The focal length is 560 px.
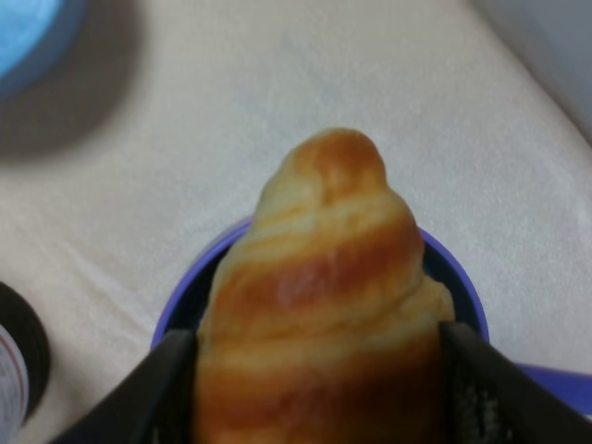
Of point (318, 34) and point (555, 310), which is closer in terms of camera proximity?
point (318, 34)

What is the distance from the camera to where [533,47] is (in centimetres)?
27.1

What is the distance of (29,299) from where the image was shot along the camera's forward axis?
0.249 m

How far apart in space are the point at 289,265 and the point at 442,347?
0.114 feet

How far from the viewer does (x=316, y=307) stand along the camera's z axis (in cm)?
9.8

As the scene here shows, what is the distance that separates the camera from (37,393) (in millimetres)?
248

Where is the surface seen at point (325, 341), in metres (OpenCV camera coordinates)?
(0.005, 0.020, 0.096)

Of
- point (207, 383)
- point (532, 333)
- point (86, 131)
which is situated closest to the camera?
point (207, 383)

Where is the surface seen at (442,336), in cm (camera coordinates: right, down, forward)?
(2.8, 2.2, 11.0)

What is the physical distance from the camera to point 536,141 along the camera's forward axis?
10.99 inches

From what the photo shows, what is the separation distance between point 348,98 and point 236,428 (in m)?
0.194

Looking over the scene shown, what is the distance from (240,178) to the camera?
25.7 cm

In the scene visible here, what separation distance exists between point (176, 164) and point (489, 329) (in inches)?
6.90

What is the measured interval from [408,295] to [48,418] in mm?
212

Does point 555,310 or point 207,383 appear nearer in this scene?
point 207,383

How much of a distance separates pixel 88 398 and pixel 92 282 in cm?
5.4

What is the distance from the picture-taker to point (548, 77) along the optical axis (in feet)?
0.900

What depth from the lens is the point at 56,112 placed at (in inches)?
9.47

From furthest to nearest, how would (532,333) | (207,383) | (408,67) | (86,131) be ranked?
1. (532,333)
2. (408,67)
3. (86,131)
4. (207,383)

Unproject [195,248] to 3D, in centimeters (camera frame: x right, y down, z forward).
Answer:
(-4.7, 1.2, 25.8)

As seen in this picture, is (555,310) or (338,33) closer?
(338,33)

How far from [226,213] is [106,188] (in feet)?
0.173

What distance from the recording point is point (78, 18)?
0.228 metres
